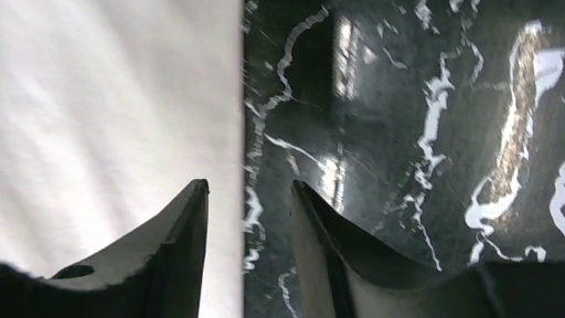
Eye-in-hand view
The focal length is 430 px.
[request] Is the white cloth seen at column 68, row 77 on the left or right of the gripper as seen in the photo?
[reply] left
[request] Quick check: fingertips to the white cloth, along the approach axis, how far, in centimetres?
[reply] 7 centimeters
